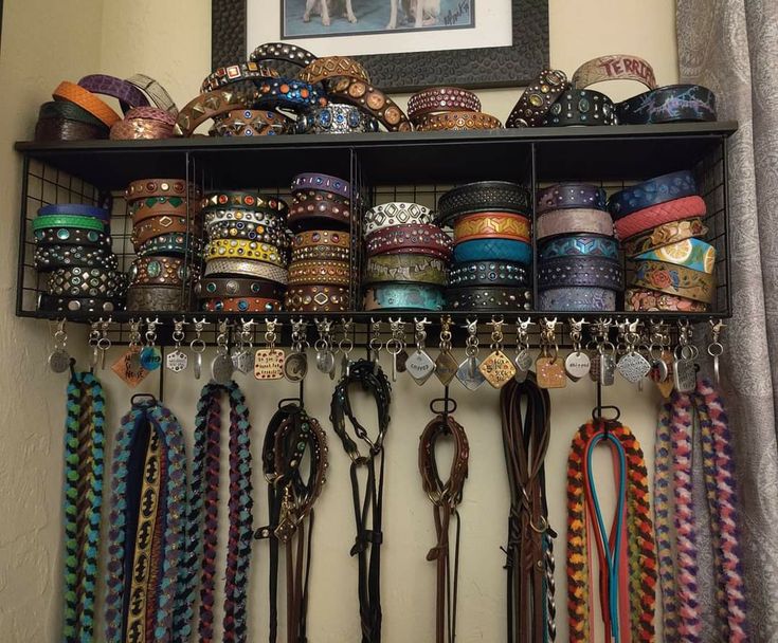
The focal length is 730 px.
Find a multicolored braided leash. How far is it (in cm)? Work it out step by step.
Position in the image: (82, 502)
Edges: (77, 642), (86, 373)
Size in pixels = √((86 - 77)² + (642 - 373)²) = 269 px
Real size ≈ 33.1 cm
Depth = focal length · real size / size in pixels = 730 · 33.1 / 269 = 89.8 cm
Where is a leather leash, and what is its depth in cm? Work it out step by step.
Position in the image: (527, 514)
Edges: (527, 377), (531, 641)
Size in pixels = √((531 - 527)² + (641 - 377)²) = 264 px
Real size ≈ 30.9 cm
Depth = focal length · real size / size in pixels = 730 · 30.9 / 264 = 85.4 cm
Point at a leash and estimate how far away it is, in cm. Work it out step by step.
Position in the image: (682, 514)
Edges: (697, 383), (701, 639)
Size in pixels = √((701 - 697)² + (639 - 383)²) = 256 px
Real size ≈ 29.1 cm
Depth = focal length · real size / size in pixels = 730 · 29.1 / 256 = 83.0 cm
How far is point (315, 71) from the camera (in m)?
0.826
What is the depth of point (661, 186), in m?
0.769
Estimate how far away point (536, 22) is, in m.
0.934
